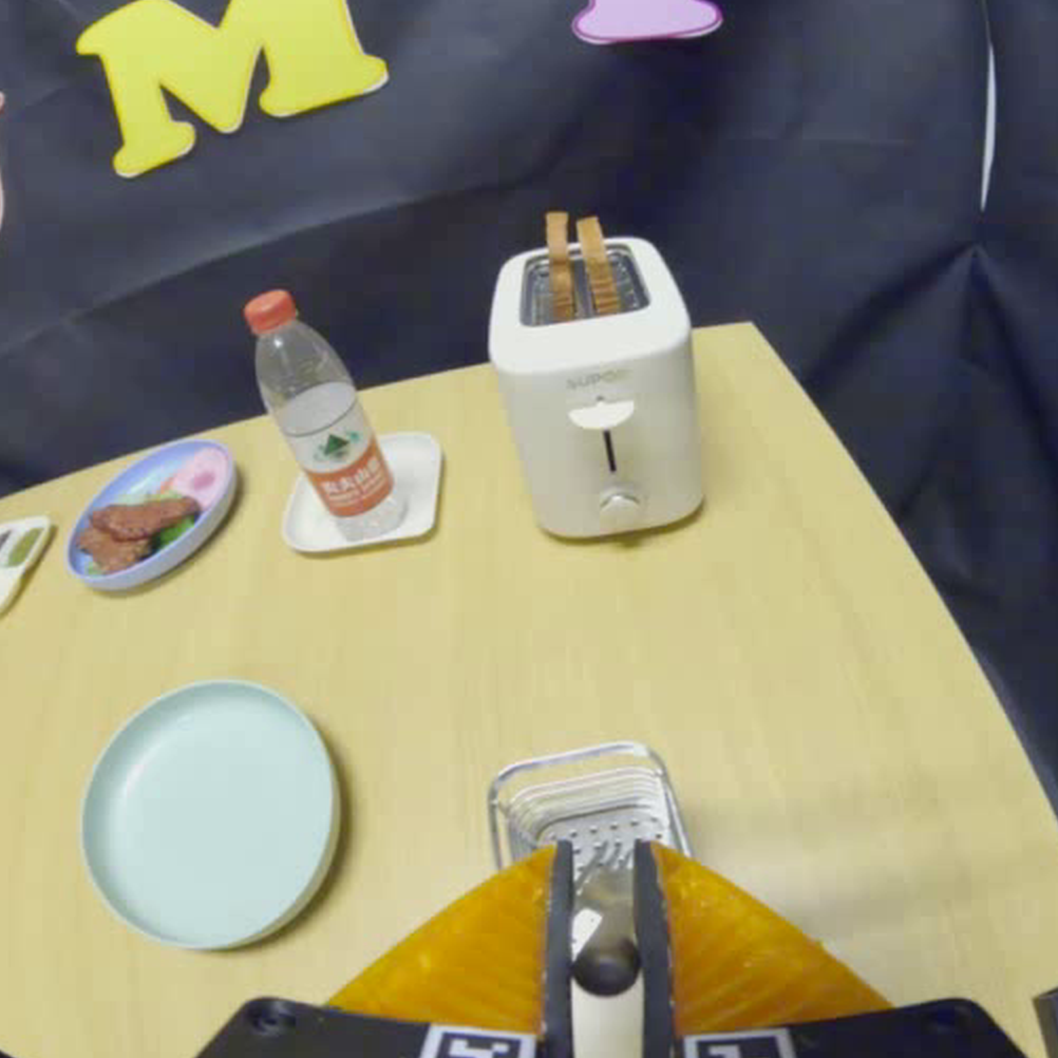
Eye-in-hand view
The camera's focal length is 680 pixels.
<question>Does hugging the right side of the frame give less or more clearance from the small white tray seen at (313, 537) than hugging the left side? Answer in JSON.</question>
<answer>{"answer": "more"}</answer>
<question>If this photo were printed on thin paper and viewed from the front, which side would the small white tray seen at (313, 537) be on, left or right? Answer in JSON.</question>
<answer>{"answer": "left"}</answer>
